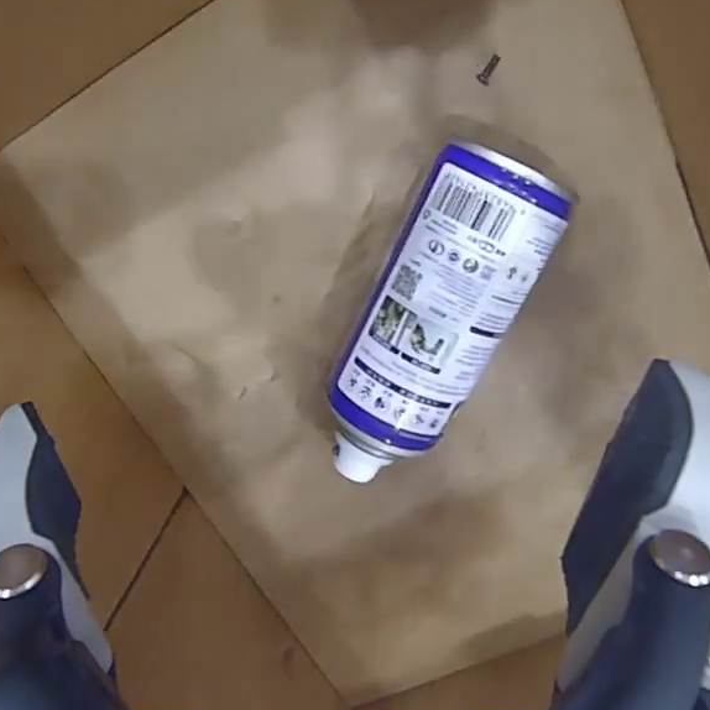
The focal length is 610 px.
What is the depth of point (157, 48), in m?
0.192
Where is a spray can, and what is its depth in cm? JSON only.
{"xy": [486, 223], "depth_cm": 15.7}
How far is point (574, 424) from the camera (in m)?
0.234
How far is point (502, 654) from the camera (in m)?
0.274
